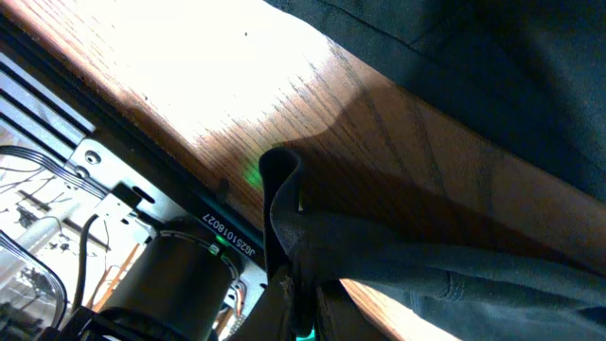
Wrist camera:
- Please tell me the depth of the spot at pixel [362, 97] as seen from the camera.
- Roughly 151 mm from the viewpoint.
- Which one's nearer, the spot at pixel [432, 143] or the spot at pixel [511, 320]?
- That's the spot at pixel [432, 143].
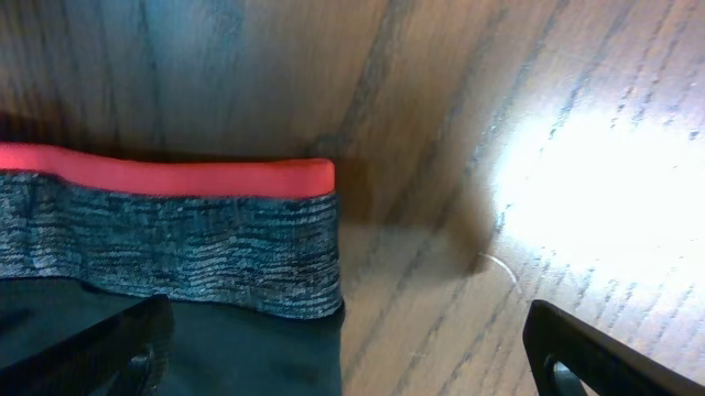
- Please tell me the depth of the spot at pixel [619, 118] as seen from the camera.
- Roughly 91 mm from the viewpoint.
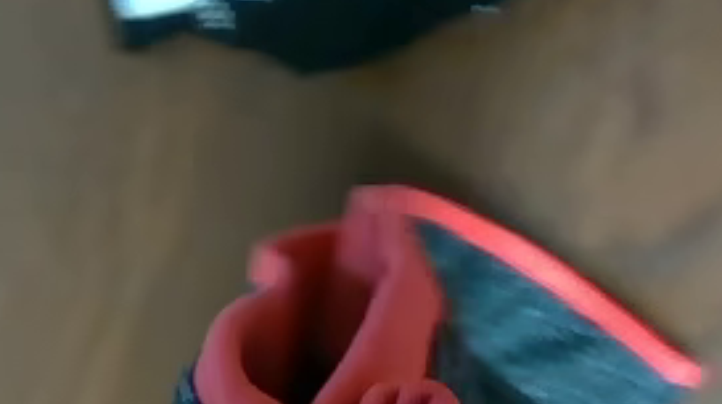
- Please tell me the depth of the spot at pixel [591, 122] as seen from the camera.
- Roughly 322 mm from the viewpoint.
